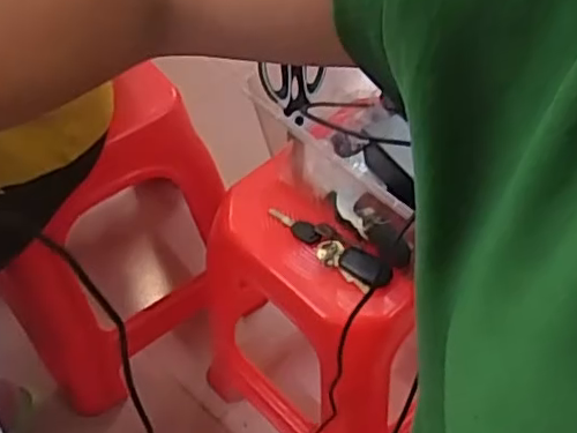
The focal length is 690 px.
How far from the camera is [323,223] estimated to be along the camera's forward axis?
0.792 meters

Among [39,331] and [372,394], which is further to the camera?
[39,331]

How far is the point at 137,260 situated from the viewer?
1450 millimetres

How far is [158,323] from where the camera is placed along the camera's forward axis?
3.592ft

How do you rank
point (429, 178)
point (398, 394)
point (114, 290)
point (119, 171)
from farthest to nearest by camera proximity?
point (114, 290)
point (398, 394)
point (119, 171)
point (429, 178)

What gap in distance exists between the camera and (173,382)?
1121 millimetres

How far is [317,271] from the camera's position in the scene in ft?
2.439

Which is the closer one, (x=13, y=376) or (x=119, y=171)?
(x=119, y=171)

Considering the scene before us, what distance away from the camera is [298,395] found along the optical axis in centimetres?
114.0

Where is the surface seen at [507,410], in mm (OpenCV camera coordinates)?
(86, 76, 261)

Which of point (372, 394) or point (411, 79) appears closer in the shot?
point (411, 79)

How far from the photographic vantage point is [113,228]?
138.6 centimetres

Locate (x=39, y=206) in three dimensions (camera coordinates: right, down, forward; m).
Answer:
(-0.269, -0.011, 0.764)

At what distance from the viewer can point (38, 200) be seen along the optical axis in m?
0.757

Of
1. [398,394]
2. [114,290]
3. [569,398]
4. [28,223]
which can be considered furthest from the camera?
[114,290]

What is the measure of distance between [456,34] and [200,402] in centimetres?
97.2

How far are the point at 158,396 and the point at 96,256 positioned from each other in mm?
392

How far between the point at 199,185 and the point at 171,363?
31.8cm

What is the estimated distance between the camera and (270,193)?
0.834m

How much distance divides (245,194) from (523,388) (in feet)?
1.992

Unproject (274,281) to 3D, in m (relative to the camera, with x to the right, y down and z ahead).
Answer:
(-0.016, 0.072, 0.765)

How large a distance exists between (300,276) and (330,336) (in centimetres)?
7.2

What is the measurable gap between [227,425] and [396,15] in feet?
3.169
